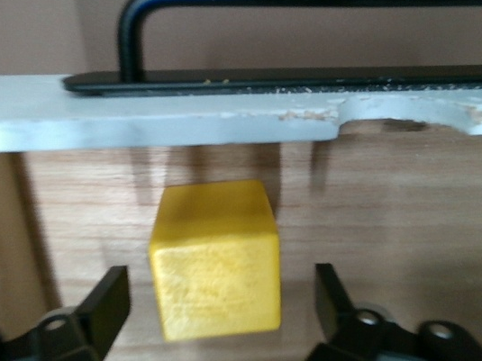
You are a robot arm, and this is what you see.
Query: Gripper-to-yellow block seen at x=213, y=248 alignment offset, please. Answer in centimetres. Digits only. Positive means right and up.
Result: [-0.2, +2.4]
